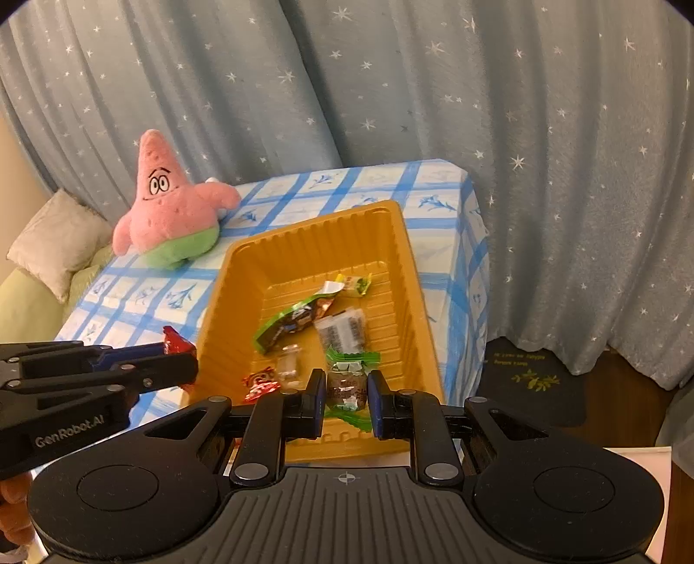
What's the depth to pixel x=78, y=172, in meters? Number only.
0.941
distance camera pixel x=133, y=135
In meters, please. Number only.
0.759
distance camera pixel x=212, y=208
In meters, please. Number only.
0.511
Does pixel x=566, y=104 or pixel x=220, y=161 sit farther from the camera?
pixel x=220, y=161
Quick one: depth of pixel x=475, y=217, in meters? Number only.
0.531
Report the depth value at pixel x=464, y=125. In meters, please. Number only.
0.526
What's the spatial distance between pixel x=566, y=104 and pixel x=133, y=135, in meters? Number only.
1.138
